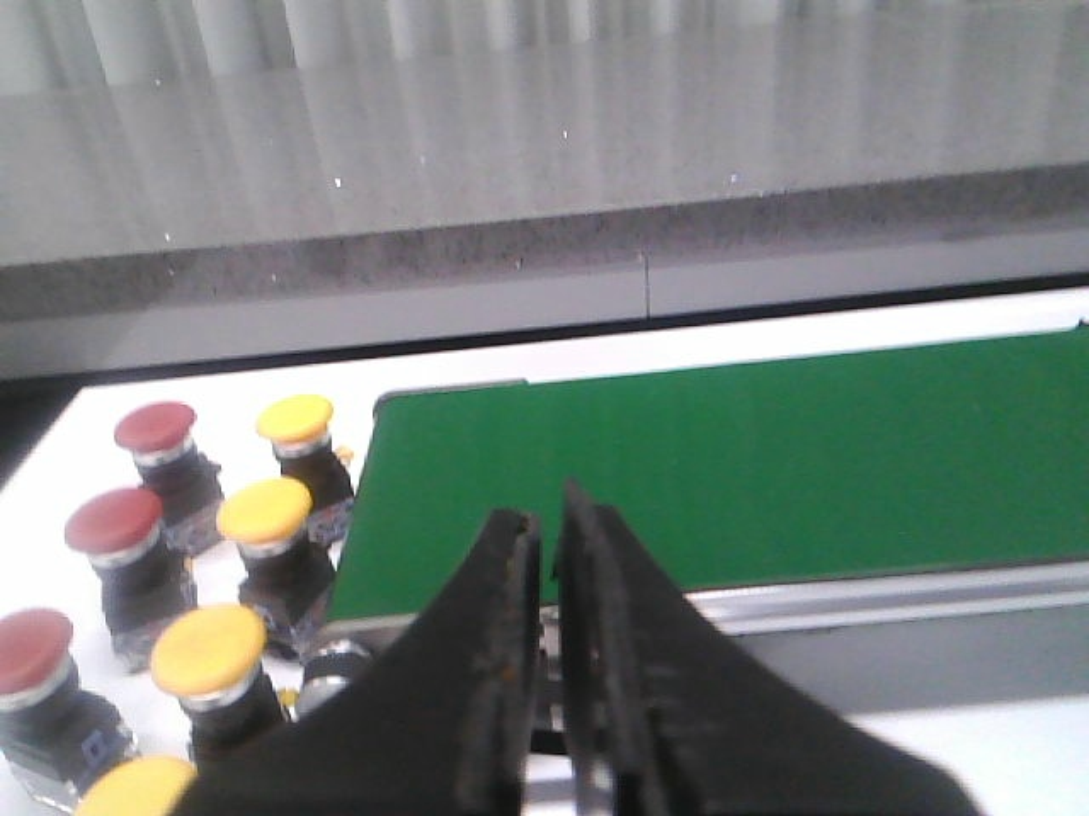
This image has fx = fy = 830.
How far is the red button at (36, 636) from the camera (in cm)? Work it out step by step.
Actual span ≈ 2.9 cm
Opposite edges: (36, 609), (36, 685)
Span in the image = 685 - 609 = 76 px
Distance from the camera = focal length · actual span / span in the image = 830 · 2.9 / 76 = 31.7 cm
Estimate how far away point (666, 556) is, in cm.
31.6
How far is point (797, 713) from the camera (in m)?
0.07
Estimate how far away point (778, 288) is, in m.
0.60
